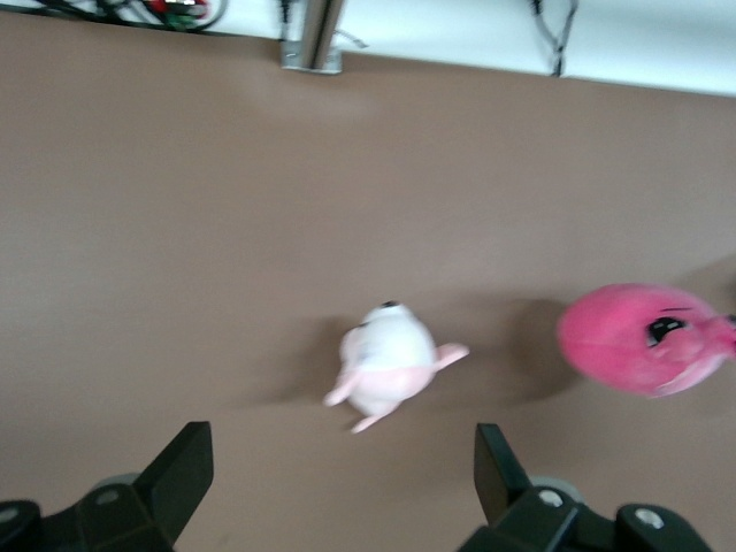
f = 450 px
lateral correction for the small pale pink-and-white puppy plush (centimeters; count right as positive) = 3.2
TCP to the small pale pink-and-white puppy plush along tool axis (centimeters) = 31.5
